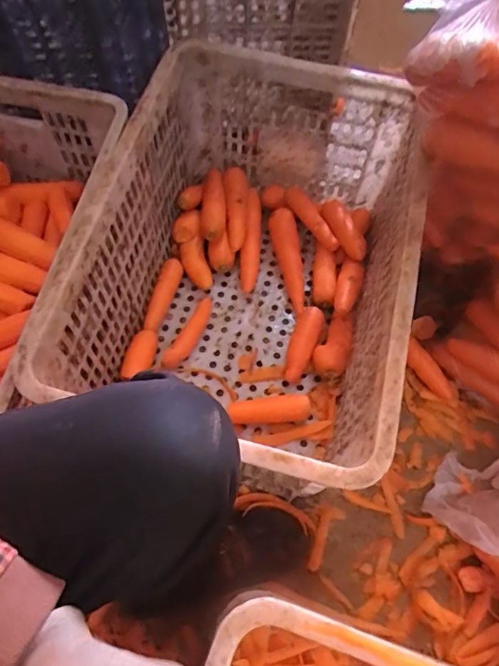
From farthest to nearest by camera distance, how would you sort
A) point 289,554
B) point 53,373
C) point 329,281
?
point 329,281, point 289,554, point 53,373

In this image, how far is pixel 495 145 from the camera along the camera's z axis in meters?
0.451

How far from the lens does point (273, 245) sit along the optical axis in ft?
2.568

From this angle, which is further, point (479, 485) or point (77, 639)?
point (479, 485)

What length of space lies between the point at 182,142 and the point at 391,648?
2.095ft

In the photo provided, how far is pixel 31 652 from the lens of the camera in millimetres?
247

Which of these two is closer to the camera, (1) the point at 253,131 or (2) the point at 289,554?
(2) the point at 289,554

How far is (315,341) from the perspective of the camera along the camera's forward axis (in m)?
0.724

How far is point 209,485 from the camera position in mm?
301

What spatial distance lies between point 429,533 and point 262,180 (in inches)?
22.85

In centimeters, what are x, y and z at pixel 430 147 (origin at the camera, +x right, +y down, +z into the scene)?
(20.7, -21.2, 56.7)

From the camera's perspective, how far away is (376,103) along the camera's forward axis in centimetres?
64.9

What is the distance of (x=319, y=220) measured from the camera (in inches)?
30.62

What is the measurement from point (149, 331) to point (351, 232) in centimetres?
34.1

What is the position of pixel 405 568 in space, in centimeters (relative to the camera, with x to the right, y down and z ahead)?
(20.5, 30.8, 64.8)

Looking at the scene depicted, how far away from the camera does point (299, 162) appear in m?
0.765

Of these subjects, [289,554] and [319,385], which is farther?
[319,385]

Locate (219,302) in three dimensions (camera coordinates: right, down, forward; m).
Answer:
(-0.046, -0.047, 0.772)

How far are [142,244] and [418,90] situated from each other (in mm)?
386

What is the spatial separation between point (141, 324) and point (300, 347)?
9.31 inches

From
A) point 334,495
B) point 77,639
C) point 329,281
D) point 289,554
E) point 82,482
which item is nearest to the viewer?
point 77,639

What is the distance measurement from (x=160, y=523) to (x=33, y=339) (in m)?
0.258

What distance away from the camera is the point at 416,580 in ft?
2.108
